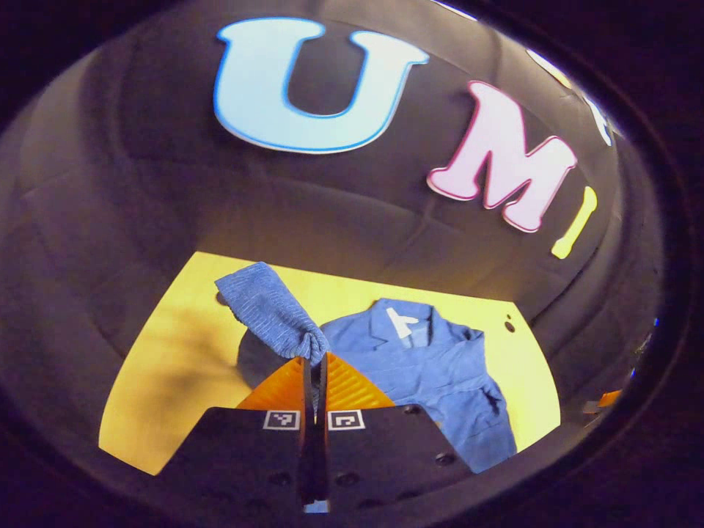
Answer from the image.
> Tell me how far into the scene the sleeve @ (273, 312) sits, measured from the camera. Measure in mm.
About 152 millimetres from the camera.
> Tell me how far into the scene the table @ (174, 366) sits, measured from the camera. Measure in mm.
About 282 millimetres from the camera.
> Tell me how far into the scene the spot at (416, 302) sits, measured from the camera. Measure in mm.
About 552 millimetres from the camera.
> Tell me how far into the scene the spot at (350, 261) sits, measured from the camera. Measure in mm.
About 538 millimetres from the camera.
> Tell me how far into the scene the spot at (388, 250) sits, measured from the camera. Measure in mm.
About 516 millimetres from the camera.
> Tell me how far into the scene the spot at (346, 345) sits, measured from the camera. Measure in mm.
About 415 millimetres from the camera.
